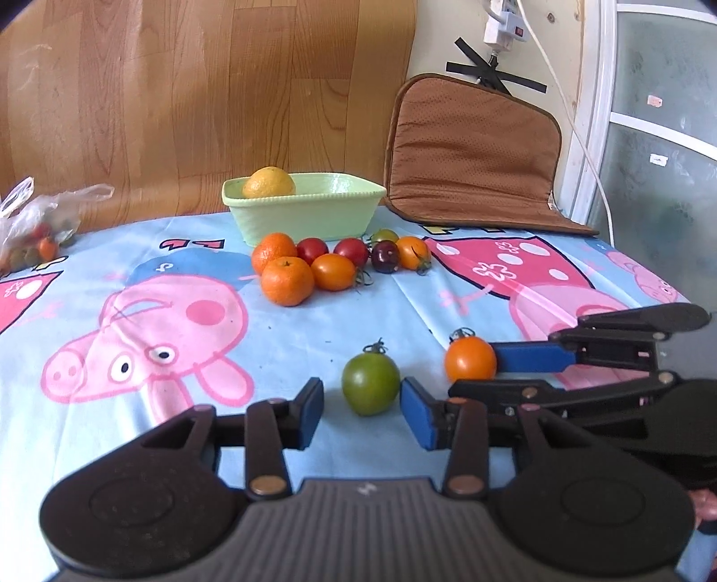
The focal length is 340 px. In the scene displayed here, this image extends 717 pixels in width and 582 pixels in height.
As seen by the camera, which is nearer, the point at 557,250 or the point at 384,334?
the point at 384,334

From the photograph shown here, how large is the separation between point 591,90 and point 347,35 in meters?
0.513

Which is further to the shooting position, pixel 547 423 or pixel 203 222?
pixel 203 222

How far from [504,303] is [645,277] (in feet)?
0.995

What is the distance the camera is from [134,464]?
54 mm

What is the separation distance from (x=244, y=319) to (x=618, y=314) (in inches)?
9.34

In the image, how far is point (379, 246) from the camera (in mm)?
278

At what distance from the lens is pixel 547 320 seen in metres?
0.239

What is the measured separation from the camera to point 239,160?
1.460ft

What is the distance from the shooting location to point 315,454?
137 millimetres

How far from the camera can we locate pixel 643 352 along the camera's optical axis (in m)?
0.126

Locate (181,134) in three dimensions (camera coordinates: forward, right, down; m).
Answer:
(0.387, -0.273, -0.256)

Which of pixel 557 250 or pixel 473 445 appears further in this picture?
pixel 557 250

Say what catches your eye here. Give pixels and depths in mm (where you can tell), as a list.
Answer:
- green tomato (370, 383): 144 mm
- clear plastic bag (36, 224)
- orange tomato (470, 358): 167 mm
- brown cushion (475, 152): 511 mm
- cartoon-pig tablecloth (134, 322): 198 mm
- pale green bowl (309, 210): 304 mm

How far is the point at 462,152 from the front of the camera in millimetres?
508

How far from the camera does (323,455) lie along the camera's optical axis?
0.137 meters

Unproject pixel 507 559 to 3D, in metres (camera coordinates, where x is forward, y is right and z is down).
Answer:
(0.038, 0.022, 0.040)

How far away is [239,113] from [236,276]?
0.300 meters
